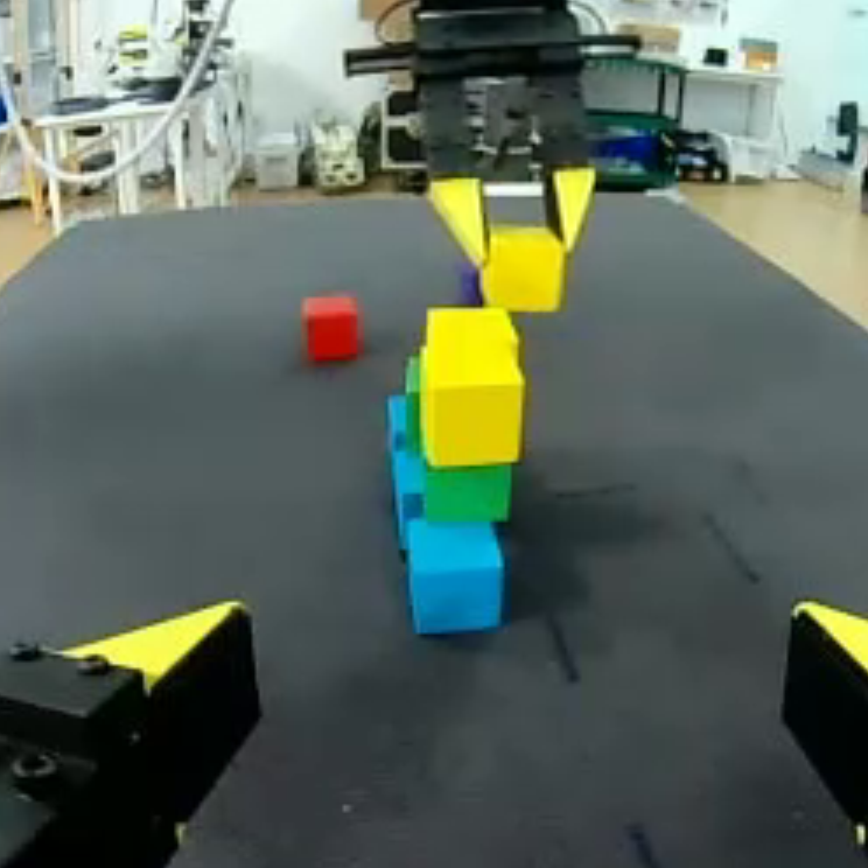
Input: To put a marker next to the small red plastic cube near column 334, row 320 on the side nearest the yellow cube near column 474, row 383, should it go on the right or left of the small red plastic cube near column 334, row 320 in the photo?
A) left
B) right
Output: B)
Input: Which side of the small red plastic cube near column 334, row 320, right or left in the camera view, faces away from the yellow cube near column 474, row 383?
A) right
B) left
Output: B)
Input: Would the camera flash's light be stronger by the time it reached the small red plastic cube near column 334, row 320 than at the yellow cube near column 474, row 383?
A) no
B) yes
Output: A)
